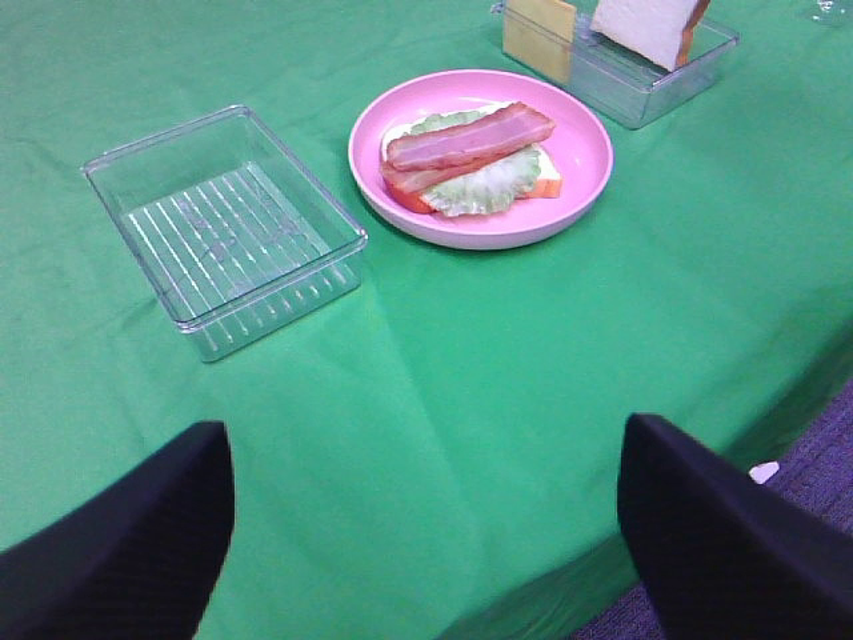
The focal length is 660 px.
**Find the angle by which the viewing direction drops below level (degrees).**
52

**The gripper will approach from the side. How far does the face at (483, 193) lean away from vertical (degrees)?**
70

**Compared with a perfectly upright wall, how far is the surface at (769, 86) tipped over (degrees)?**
90

